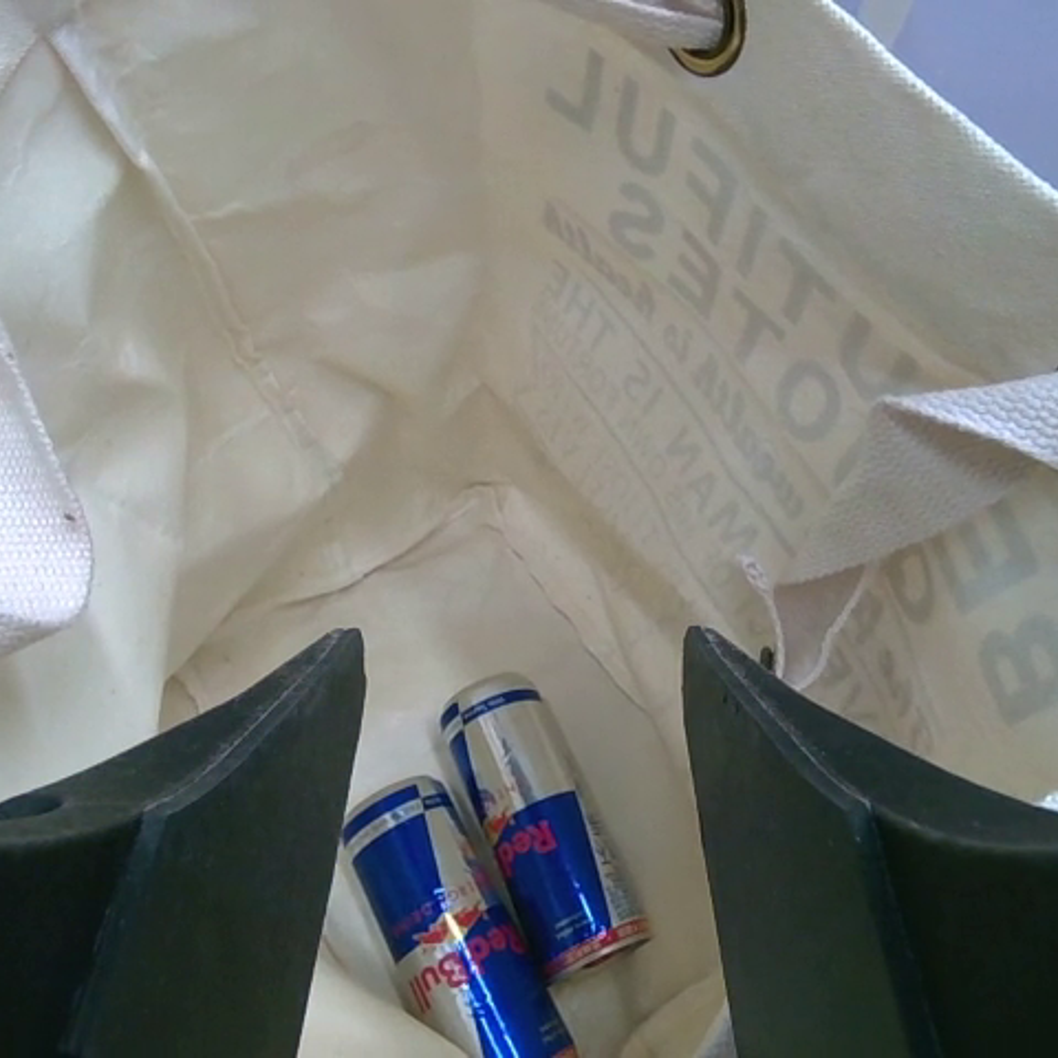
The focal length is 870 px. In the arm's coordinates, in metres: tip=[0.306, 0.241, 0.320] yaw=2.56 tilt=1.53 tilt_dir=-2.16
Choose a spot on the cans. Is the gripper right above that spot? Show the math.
Cans: pixel (497, 871)
Where the gripper would land: (467, 967)
Error right in the picture ≈ 0.012 m
Error up in the picture ≈ 0.044 m
Picture right, in the arm's axes = (cos(yaw), sin(yaw)) = (cos(2.56), sin(2.56)) = (-0.836, 0.549)
Picture up, in the arm's axes = (-sin(yaw), cos(yaw)) = (-0.549, -0.836)
Move = error right × picture right + error up × picture up = 0.012 × (-0.836, 0.549) + 0.044 × (-0.549, -0.836) = (-0.034, -0.030) m
Goal = tip + move = (0.306, 0.241) + (-0.034, -0.030) = (0.272, 0.211) m
Distance to move = √((-0.034)² + (-0.030)²) = 0.045 m
Lined up (within 0.02 m)? 0.045 ≥ 0.02, so no
